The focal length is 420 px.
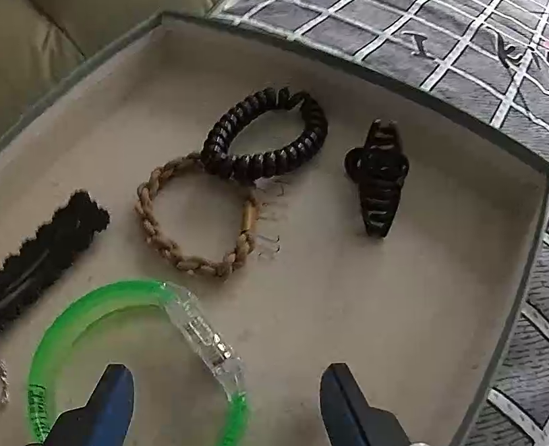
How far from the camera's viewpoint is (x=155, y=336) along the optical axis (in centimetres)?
13.7

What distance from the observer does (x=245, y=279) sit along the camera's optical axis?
0.15 metres

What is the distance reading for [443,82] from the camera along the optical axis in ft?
0.70

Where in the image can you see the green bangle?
[139,397]

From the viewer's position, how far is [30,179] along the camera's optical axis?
0.17 m

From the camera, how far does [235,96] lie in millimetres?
197

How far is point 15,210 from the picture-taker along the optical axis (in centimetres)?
16.6

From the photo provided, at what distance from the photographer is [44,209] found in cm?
16.7

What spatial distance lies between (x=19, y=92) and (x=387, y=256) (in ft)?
1.44

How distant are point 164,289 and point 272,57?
4.69 inches

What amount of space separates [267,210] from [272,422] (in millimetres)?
80

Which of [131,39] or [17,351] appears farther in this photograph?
[131,39]

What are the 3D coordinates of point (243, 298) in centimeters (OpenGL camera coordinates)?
(-1.1, -2.6, -14.4)

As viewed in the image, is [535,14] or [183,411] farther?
[535,14]

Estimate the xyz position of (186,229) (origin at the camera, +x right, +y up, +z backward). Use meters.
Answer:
(-0.034, -0.002, -0.159)

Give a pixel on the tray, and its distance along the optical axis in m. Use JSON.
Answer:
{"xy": [439, 322], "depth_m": 0.138}

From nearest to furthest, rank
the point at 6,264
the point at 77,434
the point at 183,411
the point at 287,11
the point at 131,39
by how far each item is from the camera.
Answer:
1. the point at 77,434
2. the point at 183,411
3. the point at 6,264
4. the point at 131,39
5. the point at 287,11

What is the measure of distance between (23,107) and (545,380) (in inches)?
19.97

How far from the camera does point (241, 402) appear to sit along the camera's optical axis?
0.370 ft
